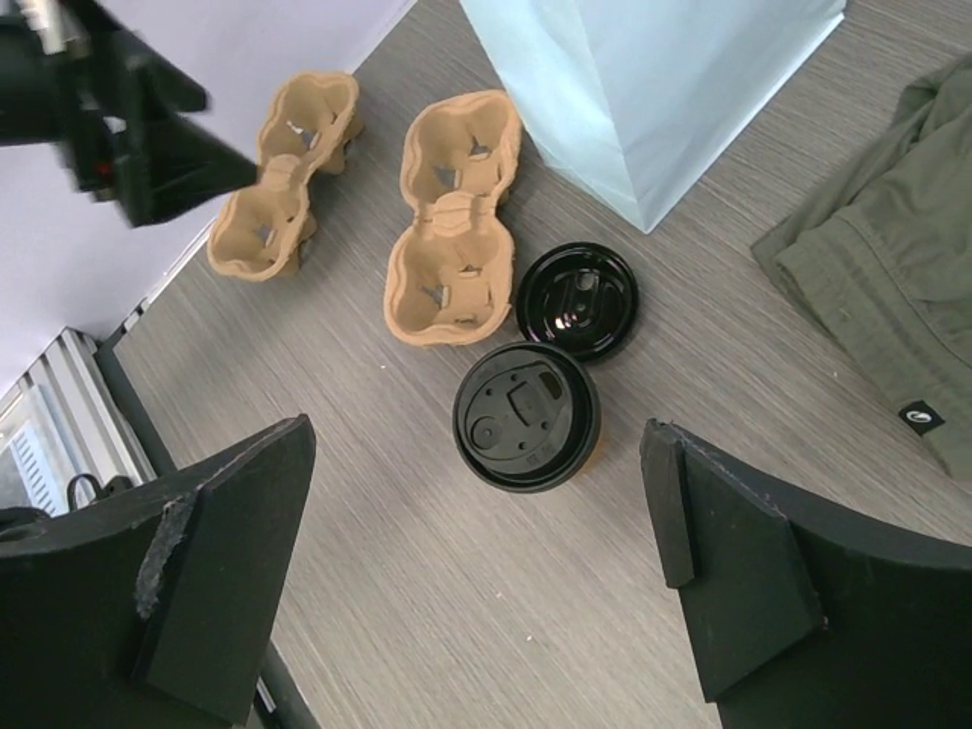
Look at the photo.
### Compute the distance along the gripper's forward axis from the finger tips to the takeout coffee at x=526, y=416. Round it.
Roughly 11 centimetres.

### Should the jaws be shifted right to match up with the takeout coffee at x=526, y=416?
Yep.

